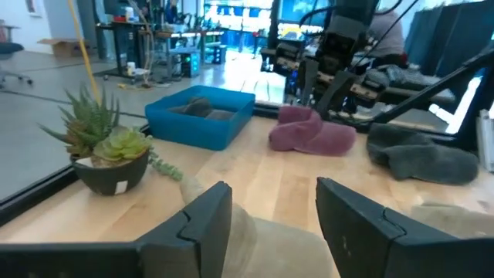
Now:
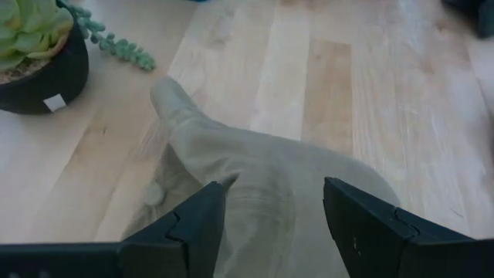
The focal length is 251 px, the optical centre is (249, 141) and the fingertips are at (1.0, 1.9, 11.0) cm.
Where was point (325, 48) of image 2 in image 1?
[292, 178]
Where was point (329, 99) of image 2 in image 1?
[292, 203]
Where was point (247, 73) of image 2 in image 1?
[240, 186]
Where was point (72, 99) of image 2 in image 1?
[129, 188]
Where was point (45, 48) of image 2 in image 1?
[133, 154]
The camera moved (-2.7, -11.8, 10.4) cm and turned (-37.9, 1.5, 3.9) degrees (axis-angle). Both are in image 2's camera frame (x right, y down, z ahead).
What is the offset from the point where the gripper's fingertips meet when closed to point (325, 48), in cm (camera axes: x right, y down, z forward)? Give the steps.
Same point in image 1: (292, 178)
Lens distortion: small
Without the rotation = (292, 178) rotated by (37.9, -1.5, -3.9) degrees = (287, -4)
Disparity in y = -4 - 48 = -52 px
Pixels from centre = -4 - 141 = -145 px
Depth = (focal length × move down - pixels from centre × move ahead) / disparity = (251 × (-11.8) - (-145) × 10.4) / (-52) = (-2961.8 - (-1508)) / (-52) = -1453.8 / (-52) = 28.0 cm
Right of the camera ≈ 8.6 cm
Down from the camera ≈ -10.4 cm
Offset = (right, down, depth) - fingertips = (8.6, -10.4, 28.0) - (1.0, 1.9, 11.0) = (7.6, -12.3, 17.0) cm
Would closing now pinch that exact spot? no
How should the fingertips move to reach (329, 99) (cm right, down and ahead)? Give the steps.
Same point in image 1: (292, 203)
Lens distortion: small
Without the rotation = (292, 203) rotated by (37.9, -1.5, -3.9) degrees = (286, 26)
Disparity in y = 26 - 99 = -73 px
Pixels from centre = 26 - 141 = -115 px
Depth = (focal length × move down - pixels from centre × move ahead) / disparity = (251 × (-11.8) - (-115) × 10.4) / (-73) = (-2961.8 - (-1196)) / (-73) = -1765.8 / (-73) = 24.2 cm
Right of the camera = (x - centre x) × depth / focal length = (329 - 249) × 24.2 / 251 = 7.7 cm
Down from the camera = (y - centre y) × depth / focal length = (99 - 141) × 24.2 / 251 = -4.0 cm
Offset = (right, down, depth) - fingertips = (7.7, -4.0, 24.2) - (1.0, 1.9, 11.0) = (6.7, -5.9, 13.2) cm
Would closing now pinch that exact spot? no
